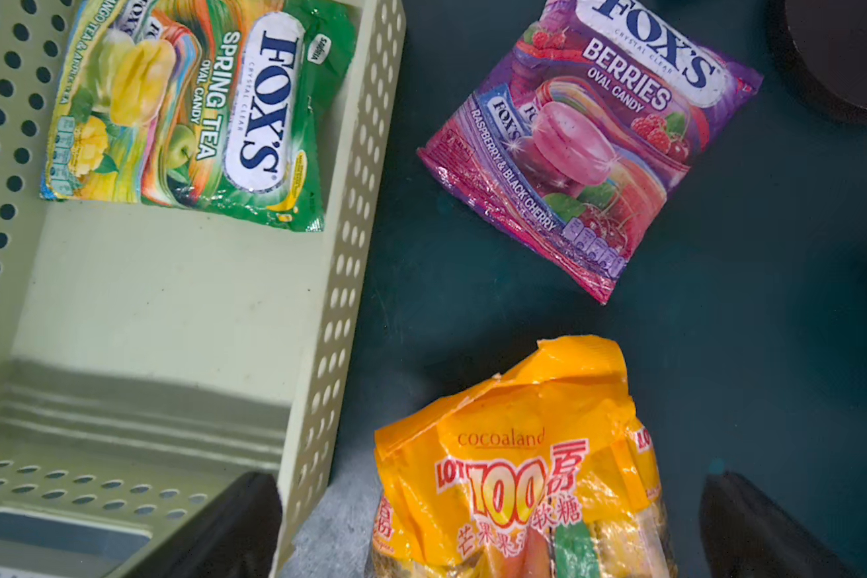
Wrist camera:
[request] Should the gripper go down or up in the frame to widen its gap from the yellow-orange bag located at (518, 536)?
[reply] up
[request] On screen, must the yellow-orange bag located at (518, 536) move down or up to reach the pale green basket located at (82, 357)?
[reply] up
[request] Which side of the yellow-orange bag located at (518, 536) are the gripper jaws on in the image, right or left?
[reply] left
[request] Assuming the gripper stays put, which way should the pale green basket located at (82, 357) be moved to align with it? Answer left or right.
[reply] right
